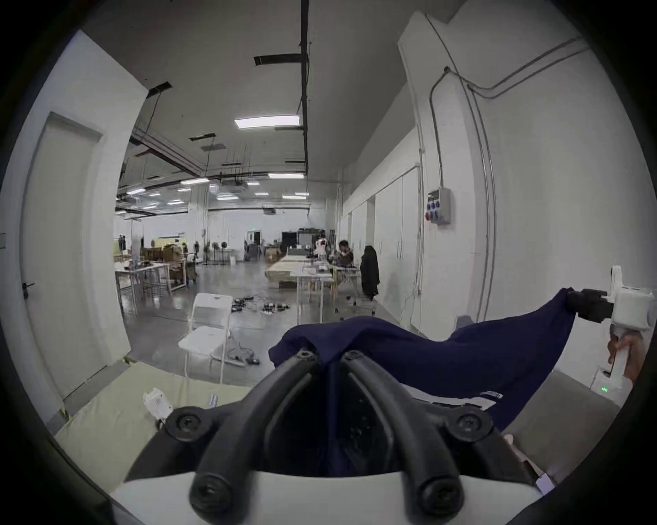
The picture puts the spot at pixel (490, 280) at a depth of 1.5 m.
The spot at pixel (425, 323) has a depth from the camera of 2.2 m.
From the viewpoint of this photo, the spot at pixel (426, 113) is 1.9 m away.
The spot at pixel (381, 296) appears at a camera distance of 3.7 m.
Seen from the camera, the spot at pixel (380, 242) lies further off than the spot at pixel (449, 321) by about 2.2 m.
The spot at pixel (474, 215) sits 1.4 m from the camera.
